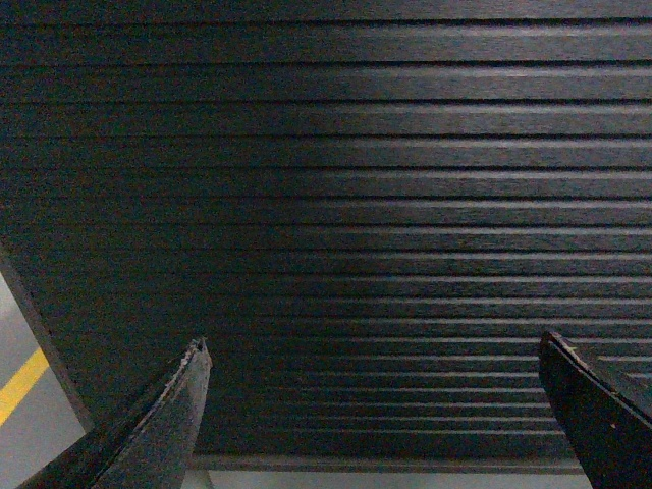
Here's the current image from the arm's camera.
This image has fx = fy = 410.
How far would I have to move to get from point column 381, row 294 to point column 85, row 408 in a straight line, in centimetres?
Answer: Around 31.5cm.
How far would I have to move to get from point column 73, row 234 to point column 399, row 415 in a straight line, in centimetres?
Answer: Around 33.4cm.
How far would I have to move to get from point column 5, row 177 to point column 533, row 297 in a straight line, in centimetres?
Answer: Around 41.6cm.
